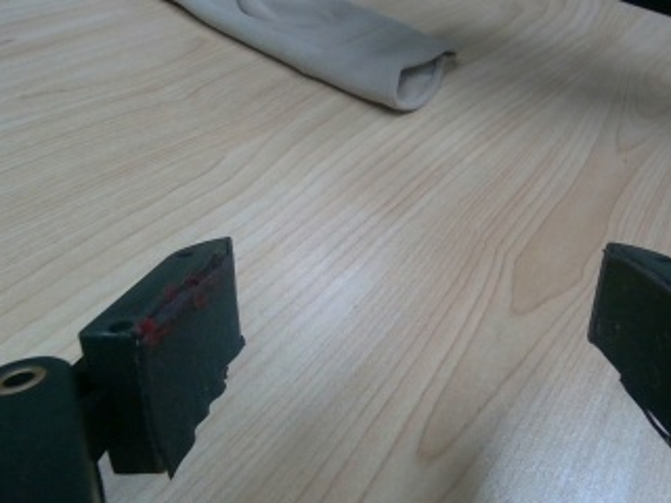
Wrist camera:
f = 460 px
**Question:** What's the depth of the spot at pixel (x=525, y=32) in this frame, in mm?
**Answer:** 310 mm.

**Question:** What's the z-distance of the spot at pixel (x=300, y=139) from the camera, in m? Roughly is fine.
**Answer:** 0.21 m.

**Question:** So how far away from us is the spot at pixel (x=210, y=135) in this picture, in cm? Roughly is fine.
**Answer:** 20 cm.

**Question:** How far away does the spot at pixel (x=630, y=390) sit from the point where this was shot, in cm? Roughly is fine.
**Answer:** 8 cm.

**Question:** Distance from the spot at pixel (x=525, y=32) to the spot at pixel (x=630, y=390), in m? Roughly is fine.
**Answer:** 0.30 m.

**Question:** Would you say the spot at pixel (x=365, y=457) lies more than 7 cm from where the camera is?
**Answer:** Yep.

